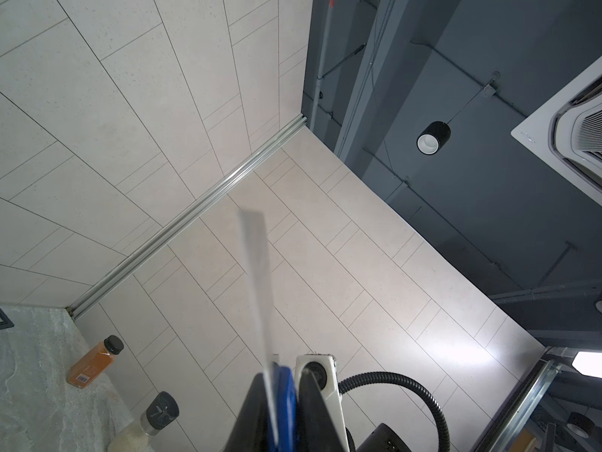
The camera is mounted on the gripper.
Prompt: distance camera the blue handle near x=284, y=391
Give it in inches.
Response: 2.9 in

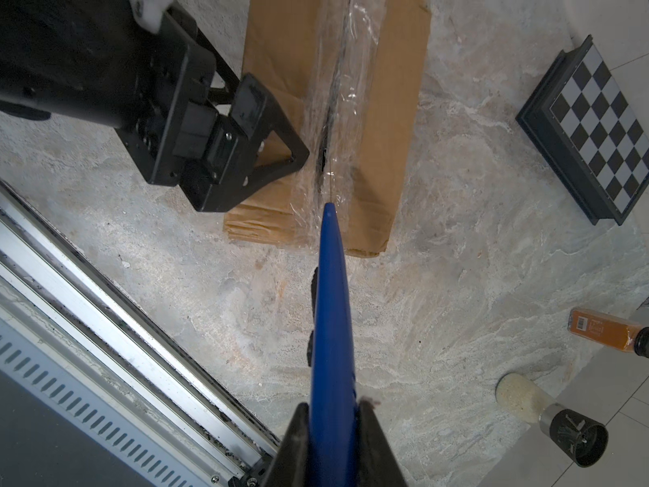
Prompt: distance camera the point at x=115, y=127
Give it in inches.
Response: 5.6 in

